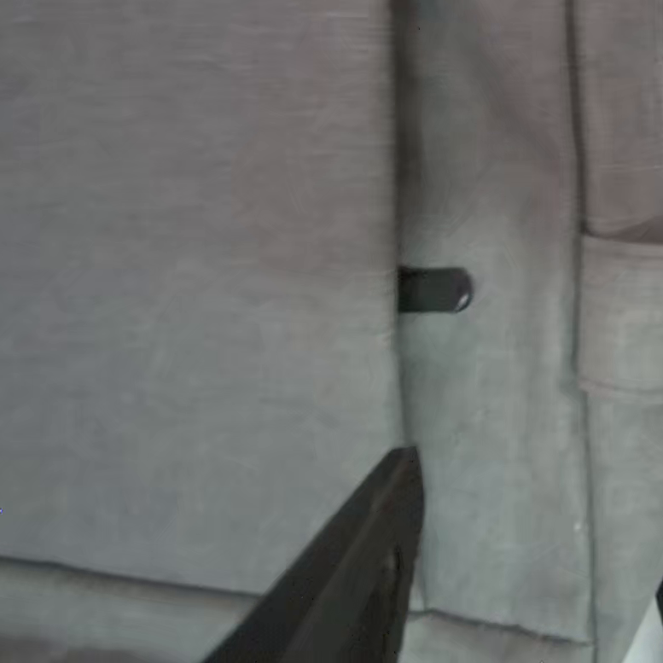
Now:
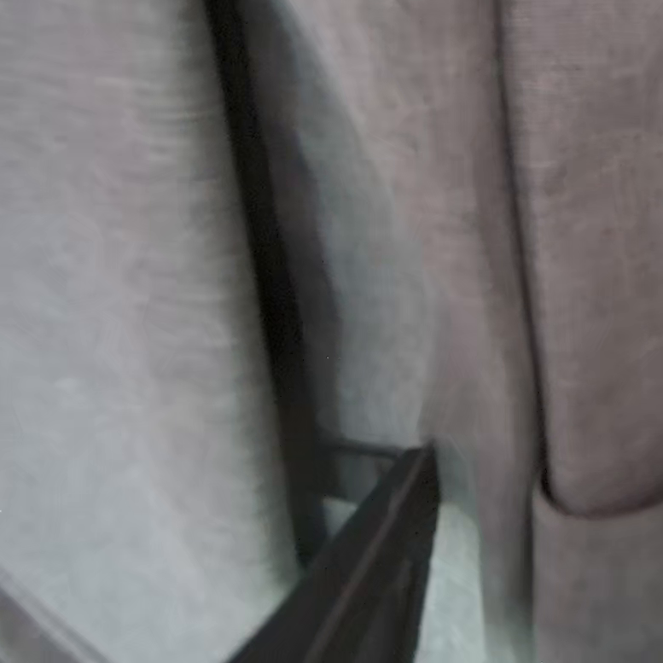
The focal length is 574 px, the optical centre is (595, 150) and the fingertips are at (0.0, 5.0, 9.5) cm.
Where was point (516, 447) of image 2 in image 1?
[570, 206]
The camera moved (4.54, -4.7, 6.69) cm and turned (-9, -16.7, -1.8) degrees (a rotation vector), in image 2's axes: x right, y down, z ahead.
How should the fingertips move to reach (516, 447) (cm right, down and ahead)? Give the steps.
Match in image 1: (570, 206)
Lens distortion: small
Without the rotation = (570, 206) rotated by (9, 16.7, 1.8) degrees = (740, 117)
Disparity in y = 117 - 447 = -330 px
Pixels from centre = 117 - 150 = -33 px
Depth = (focal length * move down - pixels from centre * move ahead) / disparity = (574 * (-4.7) - (-33) * 6.69) / (-330) = (-2697.8 - (-220.77)) / (-330) = -2477.03 / (-330) = 7.5 cm
Right of the camera ~ -1.0 cm
Down from the camera ~ 3.6 cm
From the fingertips = (right, down, depth) - fingertips = (-1.0, 3.6, 7.5) - (0.0, 5.0, 9.5) = (-1.0, -1.4, -2.0) cm
Between the fingers? no
